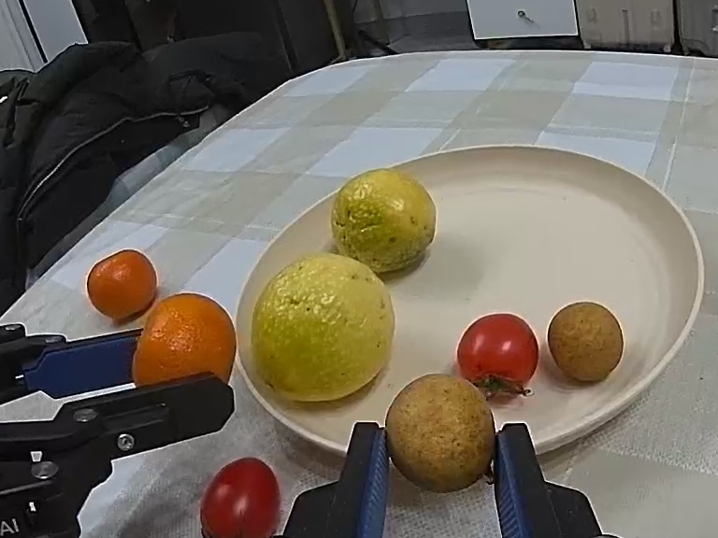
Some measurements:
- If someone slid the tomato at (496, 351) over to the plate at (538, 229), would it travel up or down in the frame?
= up
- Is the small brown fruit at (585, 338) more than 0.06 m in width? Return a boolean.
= false
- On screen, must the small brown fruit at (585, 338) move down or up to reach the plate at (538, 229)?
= up
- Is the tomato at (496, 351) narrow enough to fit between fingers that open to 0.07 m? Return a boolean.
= true
